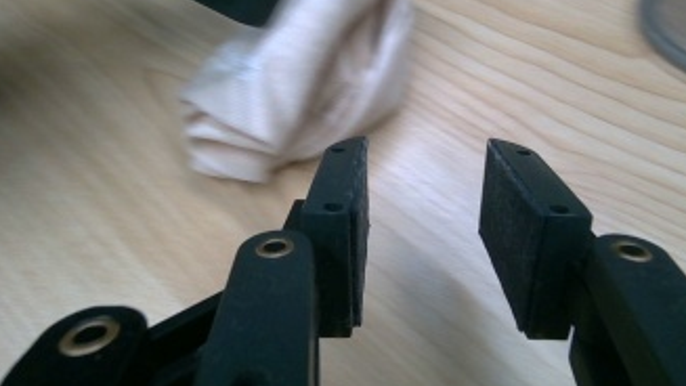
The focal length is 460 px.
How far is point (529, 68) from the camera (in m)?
0.17
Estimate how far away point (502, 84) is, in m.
0.16
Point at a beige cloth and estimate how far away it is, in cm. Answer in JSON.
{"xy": [303, 82], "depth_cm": 13.0}
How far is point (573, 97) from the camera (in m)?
0.16
